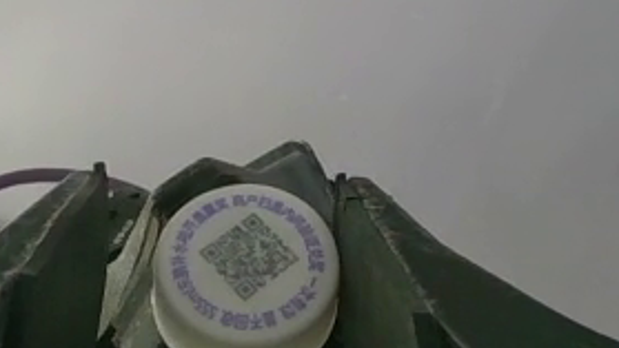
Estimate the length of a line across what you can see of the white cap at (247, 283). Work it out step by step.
Real span ~ 2.8 cm
Endpoints: (154, 283), (338, 283)
Apparent span = 338 - 154 = 184 px
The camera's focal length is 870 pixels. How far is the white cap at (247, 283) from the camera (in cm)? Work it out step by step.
Depth = focal length * real span / apparent span = 870 * 2.8 / 184 = 13.2 cm
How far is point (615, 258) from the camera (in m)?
0.748
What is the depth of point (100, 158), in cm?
82.0
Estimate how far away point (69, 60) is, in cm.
79.4
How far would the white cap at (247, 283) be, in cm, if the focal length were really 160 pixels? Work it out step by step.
Depth = focal length * real span / apparent span = 160 * 2.8 / 184 = 2.4 cm
